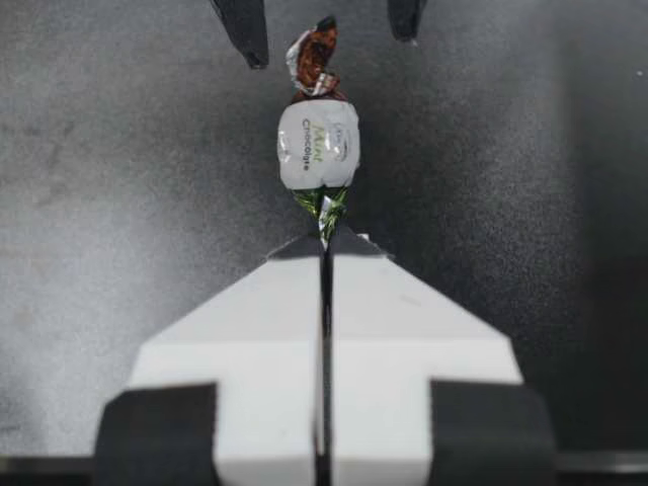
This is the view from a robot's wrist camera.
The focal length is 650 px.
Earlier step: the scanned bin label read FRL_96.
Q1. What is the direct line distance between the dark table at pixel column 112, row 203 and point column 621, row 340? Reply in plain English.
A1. Measured point to point, the dark table at pixel column 112, row 203 and point column 621, row 340 are 12.2 inches apart.

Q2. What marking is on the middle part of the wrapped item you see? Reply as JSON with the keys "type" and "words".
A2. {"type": "printed text", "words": "Mint Chocolate"}

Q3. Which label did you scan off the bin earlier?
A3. FRL_96

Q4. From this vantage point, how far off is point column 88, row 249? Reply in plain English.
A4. The camera sees point column 88, row 249 at a depth of 15.5 inches.

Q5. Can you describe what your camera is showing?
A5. A twist-wrapped sweet lies on a dark grey surface, with one of its twisted ends at the tips of a white and black gripper.

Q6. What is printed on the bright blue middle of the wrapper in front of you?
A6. The middle is white, not blue; it says Mint Chocolate.

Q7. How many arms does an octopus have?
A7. Eight

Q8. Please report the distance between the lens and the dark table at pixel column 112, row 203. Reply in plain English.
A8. The depth of the dark table at pixel column 112, row 203 is 15.8 inches.

